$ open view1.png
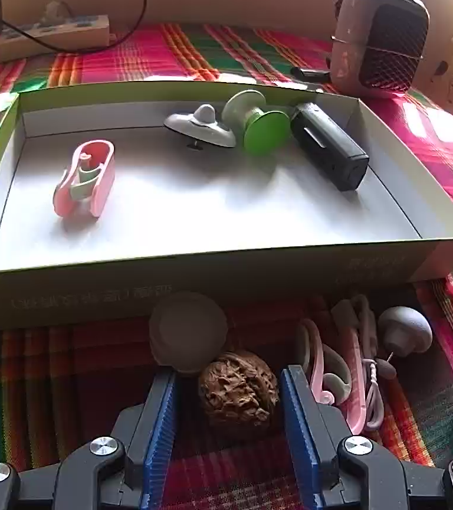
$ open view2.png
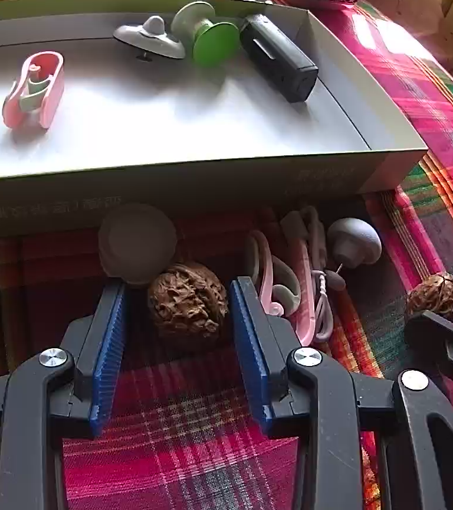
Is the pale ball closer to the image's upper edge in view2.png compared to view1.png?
yes

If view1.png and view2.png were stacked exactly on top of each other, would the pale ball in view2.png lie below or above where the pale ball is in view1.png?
above

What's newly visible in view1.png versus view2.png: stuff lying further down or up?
up

